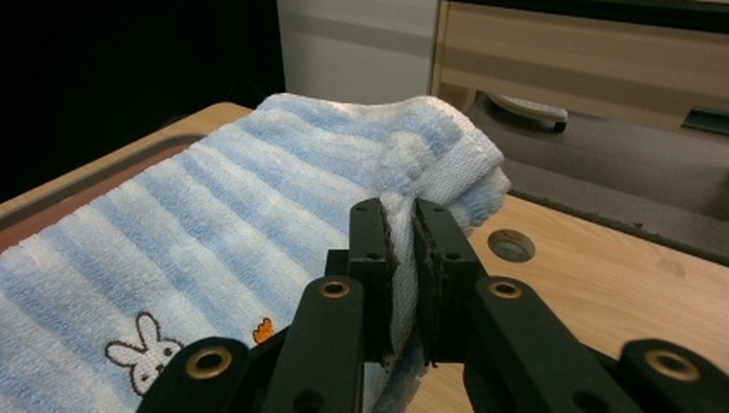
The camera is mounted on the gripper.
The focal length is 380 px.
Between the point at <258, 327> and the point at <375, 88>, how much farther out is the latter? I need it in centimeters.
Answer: 142.3 cm.
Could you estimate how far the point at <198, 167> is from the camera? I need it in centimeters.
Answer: 16.6 cm.
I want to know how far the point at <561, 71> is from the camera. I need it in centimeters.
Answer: 118.7 cm.
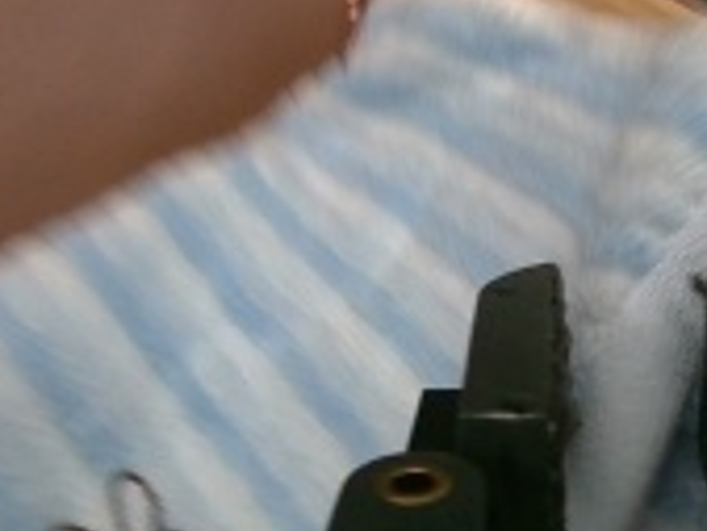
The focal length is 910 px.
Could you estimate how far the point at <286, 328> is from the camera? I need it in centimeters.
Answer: 19.0 cm.
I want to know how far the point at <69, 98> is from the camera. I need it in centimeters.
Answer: 21.1 cm.
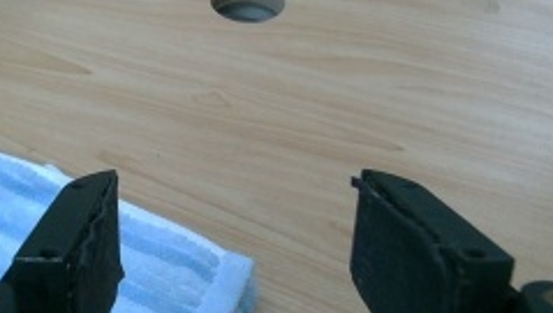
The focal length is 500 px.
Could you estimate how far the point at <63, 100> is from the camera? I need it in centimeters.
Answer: 26.1 cm.
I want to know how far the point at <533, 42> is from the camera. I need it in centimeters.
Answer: 33.5 cm.
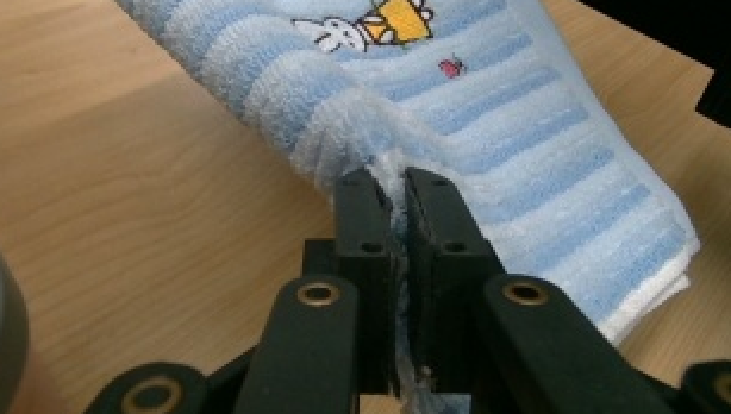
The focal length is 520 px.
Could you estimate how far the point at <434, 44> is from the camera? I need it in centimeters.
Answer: 19.4 cm.
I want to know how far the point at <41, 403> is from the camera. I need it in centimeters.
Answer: 16.9 cm.
